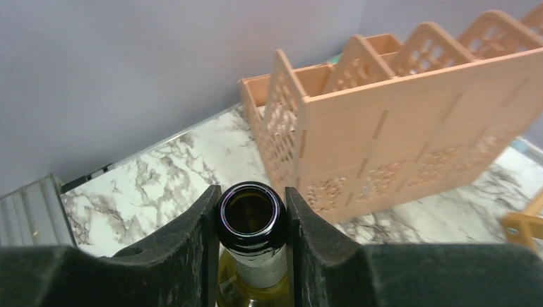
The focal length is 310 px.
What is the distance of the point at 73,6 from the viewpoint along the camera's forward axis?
378mm

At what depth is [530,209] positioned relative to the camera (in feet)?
1.01

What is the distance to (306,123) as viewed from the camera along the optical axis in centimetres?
26.0

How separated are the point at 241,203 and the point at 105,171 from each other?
1.693 feet

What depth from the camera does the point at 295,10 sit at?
60.5 cm

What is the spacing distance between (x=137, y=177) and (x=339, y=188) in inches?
13.57

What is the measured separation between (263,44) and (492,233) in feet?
1.67

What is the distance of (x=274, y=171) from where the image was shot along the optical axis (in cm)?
45.4

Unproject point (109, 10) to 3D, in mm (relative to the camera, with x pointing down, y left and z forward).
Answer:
(-193, 218, 406)

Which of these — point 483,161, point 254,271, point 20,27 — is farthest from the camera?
point 483,161

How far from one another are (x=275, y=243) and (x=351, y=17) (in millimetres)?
731

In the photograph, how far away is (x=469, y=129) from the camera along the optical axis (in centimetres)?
36.0

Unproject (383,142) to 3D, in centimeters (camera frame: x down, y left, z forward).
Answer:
(-1.1, -11.8, 32.5)

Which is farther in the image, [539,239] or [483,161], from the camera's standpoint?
[483,161]

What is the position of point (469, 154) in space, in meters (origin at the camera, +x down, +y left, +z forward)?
(0.001, -0.269, 0.417)

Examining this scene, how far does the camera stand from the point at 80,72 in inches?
17.05

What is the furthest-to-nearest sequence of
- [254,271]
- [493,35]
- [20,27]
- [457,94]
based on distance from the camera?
[20,27]
[493,35]
[457,94]
[254,271]

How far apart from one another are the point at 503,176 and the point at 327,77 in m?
0.35

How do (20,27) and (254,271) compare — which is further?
(20,27)

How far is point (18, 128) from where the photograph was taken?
1.420ft

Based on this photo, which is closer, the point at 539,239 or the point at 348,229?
the point at 539,239

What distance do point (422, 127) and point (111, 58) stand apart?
0.43 metres

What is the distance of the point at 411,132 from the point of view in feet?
1.07
